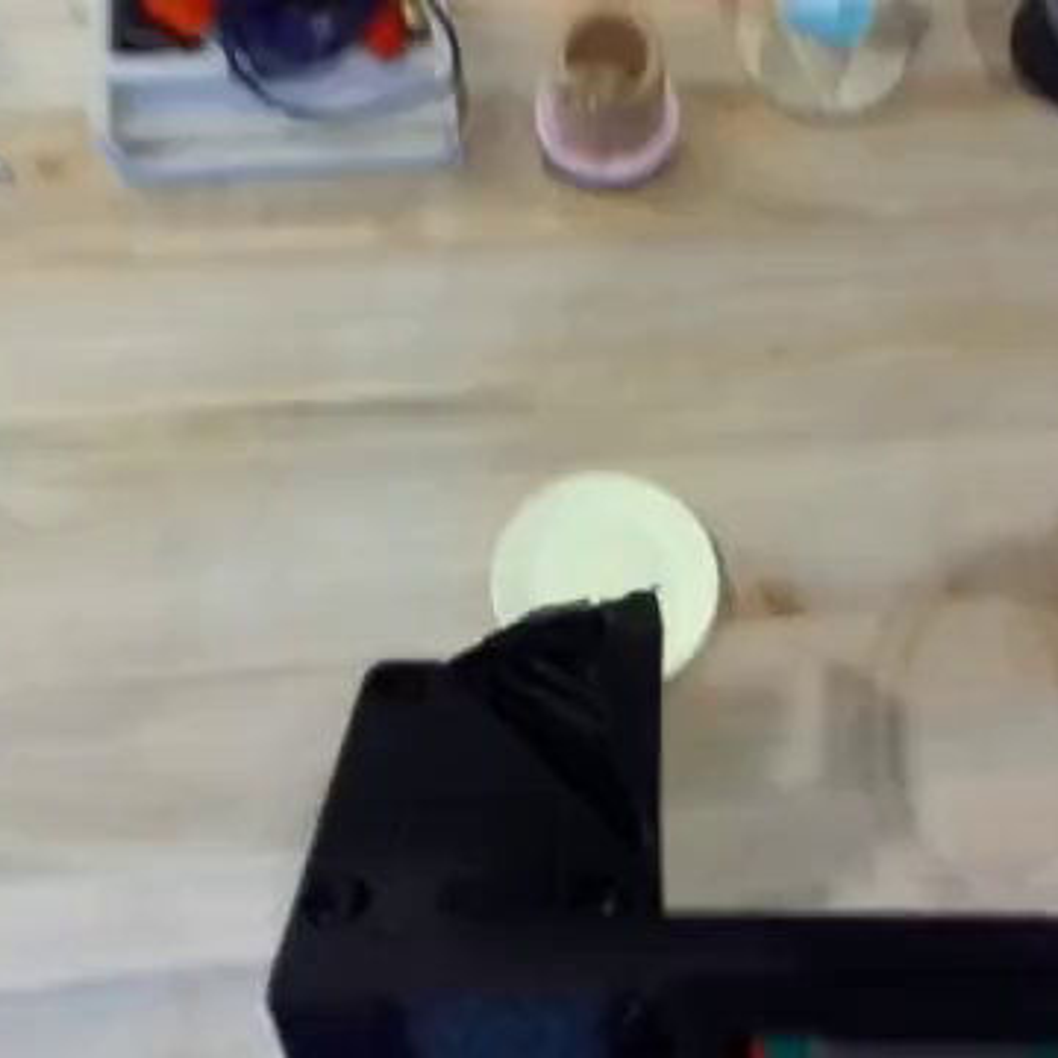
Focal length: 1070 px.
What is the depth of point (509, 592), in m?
0.545
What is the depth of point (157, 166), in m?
0.575
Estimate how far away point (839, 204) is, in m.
0.609
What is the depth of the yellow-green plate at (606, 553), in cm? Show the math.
Real span ≈ 11.9 cm
Edges: (505, 530), (725, 602)
Span in pixels = sqrt((725 - 505)^2 + (602 - 530)^2) = 231 px
Distance = focal length * real span / span in pixels = 1070 * 11.9 / 231 = 55.1 cm
